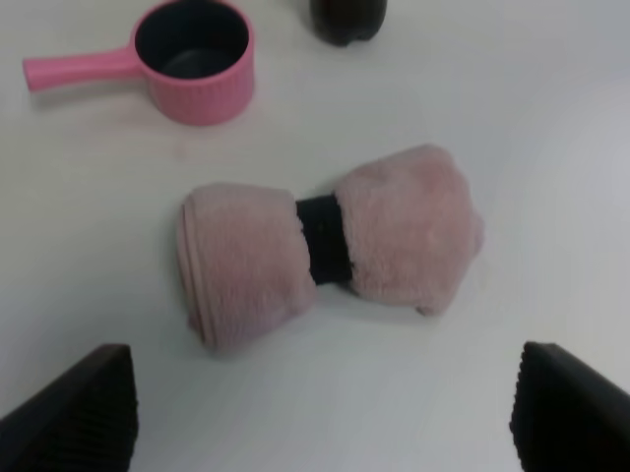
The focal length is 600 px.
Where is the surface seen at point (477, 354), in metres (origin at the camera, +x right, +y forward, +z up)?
(0.105, 0.393, -0.077)

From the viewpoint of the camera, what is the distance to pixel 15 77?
1.580ft

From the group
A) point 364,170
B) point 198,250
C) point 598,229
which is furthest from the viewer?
point 598,229

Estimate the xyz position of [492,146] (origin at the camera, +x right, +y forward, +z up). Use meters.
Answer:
(0.137, 0.472, 0.071)

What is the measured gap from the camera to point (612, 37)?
0.537m

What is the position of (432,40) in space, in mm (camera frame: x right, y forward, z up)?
(100, 524, 170)

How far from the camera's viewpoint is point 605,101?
0.500 meters

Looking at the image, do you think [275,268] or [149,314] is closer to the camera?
[275,268]

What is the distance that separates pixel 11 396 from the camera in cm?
36.5

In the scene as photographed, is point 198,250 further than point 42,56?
No

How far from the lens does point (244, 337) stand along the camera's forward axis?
0.359 metres

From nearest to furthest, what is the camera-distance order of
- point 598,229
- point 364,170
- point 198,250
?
point 198,250, point 364,170, point 598,229

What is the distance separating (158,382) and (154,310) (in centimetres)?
4.8

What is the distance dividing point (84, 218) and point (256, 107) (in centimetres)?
15.6

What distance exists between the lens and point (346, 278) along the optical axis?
0.371 m

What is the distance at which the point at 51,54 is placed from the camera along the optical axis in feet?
1.625

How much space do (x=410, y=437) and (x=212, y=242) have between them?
0.554 feet

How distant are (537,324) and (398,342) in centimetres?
9.6

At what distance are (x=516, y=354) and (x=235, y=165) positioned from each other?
23.8 centimetres

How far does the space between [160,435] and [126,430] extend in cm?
26.9

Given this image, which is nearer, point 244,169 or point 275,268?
point 275,268

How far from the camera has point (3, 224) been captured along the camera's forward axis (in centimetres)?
41.8

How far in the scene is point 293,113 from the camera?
0.478 meters
